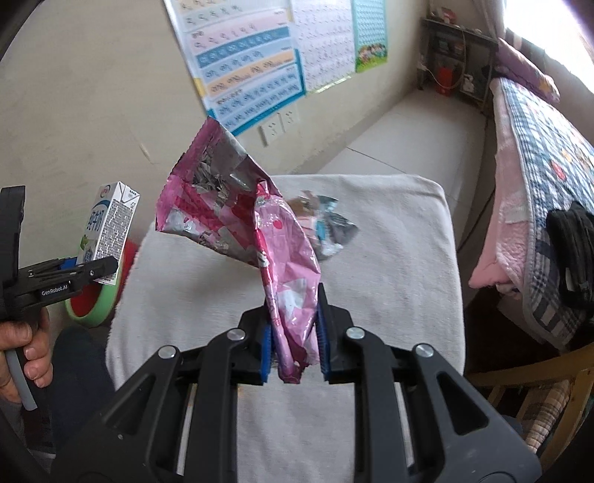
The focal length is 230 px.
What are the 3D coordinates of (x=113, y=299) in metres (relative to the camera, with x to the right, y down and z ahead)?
(-0.321, 0.118, 0.296)

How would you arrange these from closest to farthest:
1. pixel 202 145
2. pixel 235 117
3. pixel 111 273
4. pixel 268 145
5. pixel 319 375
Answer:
1. pixel 202 145
2. pixel 111 273
3. pixel 319 375
4. pixel 235 117
5. pixel 268 145

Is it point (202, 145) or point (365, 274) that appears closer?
point (202, 145)

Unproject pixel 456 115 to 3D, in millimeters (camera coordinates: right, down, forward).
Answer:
(1242, -909, 1262)

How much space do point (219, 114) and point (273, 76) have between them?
224mm

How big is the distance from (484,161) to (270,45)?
108.6 cm

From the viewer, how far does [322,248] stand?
0.309 meters

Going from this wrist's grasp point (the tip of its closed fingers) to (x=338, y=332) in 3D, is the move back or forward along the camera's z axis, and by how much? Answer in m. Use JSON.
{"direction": "back", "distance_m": 0.049}

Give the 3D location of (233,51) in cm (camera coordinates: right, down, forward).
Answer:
(-16.7, -49.0, 45.6)

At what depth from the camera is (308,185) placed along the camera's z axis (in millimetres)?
389

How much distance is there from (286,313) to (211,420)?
6.2 centimetres

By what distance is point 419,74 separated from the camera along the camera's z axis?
4.645 ft

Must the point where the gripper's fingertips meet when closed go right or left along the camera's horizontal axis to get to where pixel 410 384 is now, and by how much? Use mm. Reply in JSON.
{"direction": "right", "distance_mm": 38}

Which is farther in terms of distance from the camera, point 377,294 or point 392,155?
point 392,155

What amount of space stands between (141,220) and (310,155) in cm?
73.4

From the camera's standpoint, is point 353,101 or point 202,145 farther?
point 353,101

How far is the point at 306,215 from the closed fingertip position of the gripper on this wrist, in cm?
17.3

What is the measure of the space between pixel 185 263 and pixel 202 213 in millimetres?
248

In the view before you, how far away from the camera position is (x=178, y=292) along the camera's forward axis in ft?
1.021

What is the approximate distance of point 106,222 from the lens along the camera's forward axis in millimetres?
176

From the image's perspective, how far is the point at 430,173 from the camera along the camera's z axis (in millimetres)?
970

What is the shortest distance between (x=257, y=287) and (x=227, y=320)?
0.201 ft

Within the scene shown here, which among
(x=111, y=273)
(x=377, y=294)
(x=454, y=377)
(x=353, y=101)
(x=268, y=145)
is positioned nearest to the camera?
(x=454, y=377)

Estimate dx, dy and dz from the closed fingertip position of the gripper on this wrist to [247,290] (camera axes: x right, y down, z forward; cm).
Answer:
(-6.5, 4.2, 17.0)

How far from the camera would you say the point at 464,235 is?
0.664m

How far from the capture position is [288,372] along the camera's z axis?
8.5cm

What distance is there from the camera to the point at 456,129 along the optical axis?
1158mm
